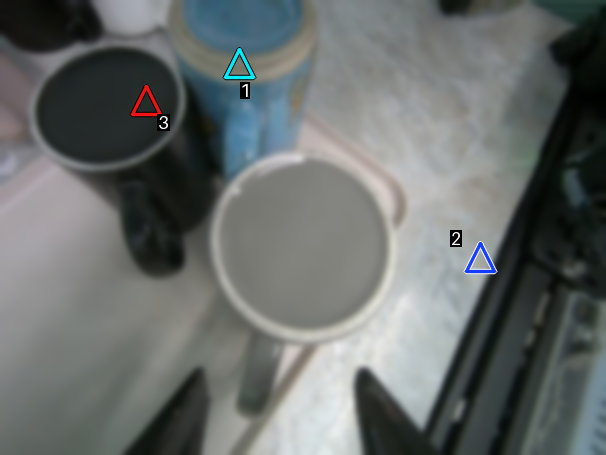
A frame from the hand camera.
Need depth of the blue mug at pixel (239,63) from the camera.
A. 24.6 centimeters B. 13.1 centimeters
B.
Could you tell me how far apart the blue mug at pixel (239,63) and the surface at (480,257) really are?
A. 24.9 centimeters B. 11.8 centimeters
A.
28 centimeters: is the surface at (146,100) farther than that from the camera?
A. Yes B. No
B.
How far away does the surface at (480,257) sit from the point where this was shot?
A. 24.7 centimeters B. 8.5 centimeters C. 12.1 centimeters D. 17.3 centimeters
A.
